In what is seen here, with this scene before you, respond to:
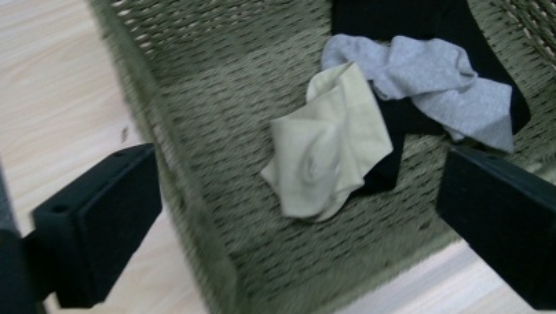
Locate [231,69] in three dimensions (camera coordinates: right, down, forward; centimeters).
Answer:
(-4.6, -8.7, 29.7)

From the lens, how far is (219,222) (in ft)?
0.839

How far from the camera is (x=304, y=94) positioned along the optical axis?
11.50 inches

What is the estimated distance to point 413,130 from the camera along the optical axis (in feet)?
0.893

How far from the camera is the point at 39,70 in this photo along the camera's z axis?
29.8 centimetres

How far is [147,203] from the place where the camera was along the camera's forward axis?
86 mm

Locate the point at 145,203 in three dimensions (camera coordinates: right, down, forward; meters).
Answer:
(-0.038, 0.013, 0.085)

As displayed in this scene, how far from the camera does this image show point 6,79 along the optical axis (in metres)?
0.295

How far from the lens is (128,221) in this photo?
3.03 inches

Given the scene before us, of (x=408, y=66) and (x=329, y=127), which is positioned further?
(x=408, y=66)

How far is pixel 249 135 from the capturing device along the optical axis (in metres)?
0.279

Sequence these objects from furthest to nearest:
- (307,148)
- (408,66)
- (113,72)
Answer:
1. (113,72)
2. (408,66)
3. (307,148)

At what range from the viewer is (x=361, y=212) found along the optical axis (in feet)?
0.858

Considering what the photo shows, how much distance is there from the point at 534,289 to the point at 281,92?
0.250 m

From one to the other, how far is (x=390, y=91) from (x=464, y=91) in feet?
0.223

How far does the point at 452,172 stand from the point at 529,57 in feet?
1.064

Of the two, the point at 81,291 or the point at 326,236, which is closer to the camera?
the point at 81,291

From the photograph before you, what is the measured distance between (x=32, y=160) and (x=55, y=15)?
6.30 inches

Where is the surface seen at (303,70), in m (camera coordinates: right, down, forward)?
(0.025, -0.086, 0.299)

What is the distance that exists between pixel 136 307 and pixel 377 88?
0.278m

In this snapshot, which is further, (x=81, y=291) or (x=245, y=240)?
(x=245, y=240)

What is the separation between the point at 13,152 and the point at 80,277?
11.73 inches

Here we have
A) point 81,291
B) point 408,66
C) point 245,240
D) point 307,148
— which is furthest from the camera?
point 408,66
